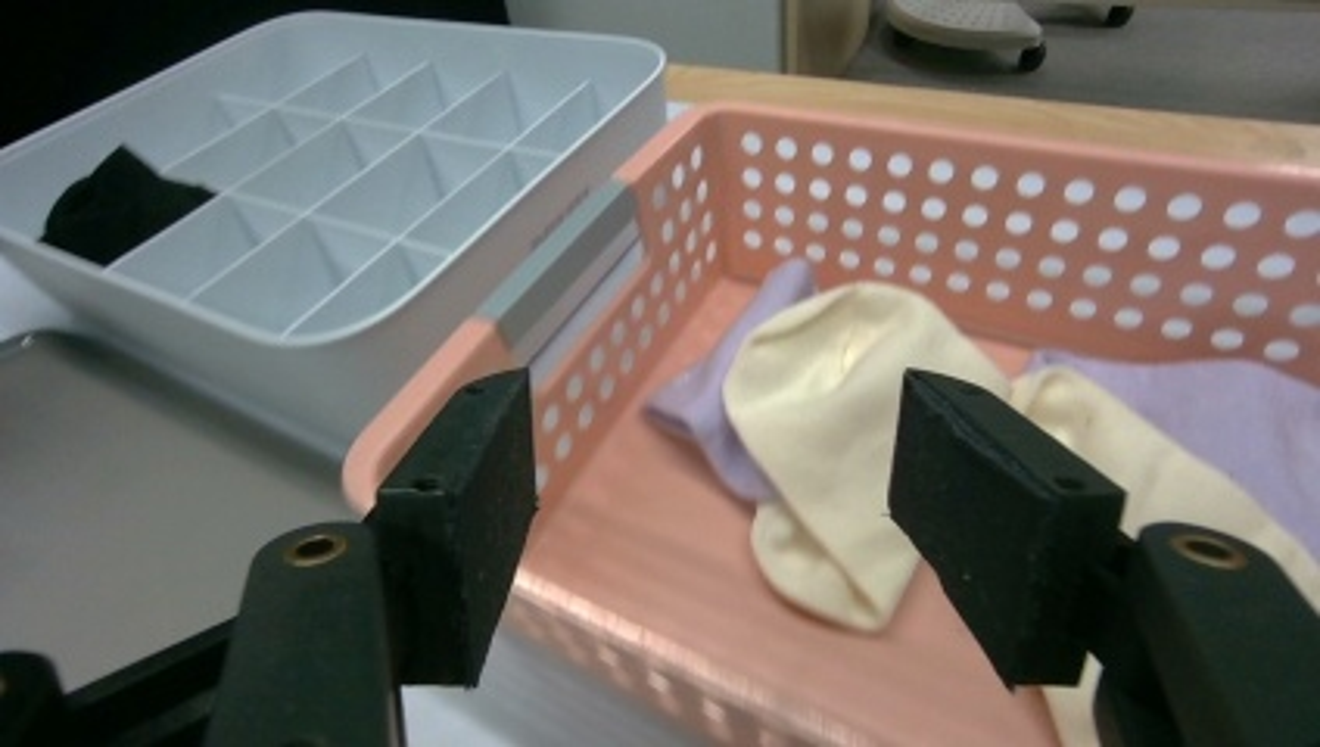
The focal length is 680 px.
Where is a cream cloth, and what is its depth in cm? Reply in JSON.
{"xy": [814, 384], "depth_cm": 23.4}
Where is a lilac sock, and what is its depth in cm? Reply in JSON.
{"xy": [686, 409], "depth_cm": 24.1}
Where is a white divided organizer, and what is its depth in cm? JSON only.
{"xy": [396, 144], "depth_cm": 34.7}
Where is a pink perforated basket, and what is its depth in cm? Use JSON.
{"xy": [1094, 250], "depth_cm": 23.5}
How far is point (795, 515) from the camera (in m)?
0.219
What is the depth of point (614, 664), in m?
0.170
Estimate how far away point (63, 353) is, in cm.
35.2
